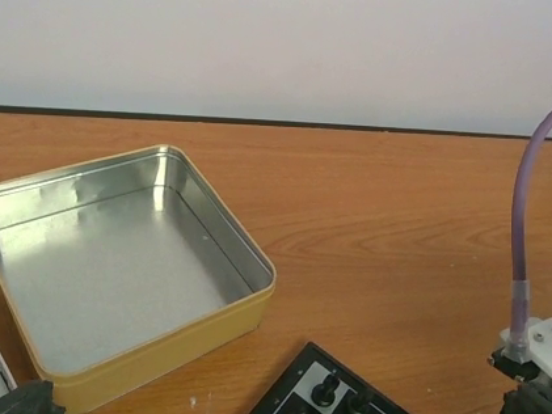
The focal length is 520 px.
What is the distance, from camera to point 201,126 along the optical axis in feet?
1.989

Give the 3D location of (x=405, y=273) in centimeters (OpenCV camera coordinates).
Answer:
(13.0, 6.7, 51.2)

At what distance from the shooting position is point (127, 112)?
0.620 m

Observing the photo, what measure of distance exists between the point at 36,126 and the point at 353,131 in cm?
37.7

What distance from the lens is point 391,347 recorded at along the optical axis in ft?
1.453

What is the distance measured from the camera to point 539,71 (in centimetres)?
72.1

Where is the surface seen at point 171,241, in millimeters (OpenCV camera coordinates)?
(-96, 32, 470)

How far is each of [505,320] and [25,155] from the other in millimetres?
501

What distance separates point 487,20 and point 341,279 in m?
0.391

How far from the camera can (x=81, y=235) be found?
0.452 meters

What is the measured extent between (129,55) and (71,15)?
0.230ft

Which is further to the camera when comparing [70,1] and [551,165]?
[551,165]

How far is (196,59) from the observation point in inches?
23.28

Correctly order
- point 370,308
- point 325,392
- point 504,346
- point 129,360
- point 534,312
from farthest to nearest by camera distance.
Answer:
point 534,312 → point 370,308 → point 325,392 → point 129,360 → point 504,346

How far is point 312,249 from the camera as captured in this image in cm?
50.5

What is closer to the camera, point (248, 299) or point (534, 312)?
point (248, 299)

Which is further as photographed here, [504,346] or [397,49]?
[397,49]

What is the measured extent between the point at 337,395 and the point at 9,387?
0.751 feet

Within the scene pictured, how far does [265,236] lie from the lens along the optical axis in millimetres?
504

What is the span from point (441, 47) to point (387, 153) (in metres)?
0.150

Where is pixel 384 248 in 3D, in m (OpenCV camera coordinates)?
(0.113, 0.043, 0.530)

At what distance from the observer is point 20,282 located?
1.328ft

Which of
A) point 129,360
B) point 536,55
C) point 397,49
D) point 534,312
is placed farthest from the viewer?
point 536,55
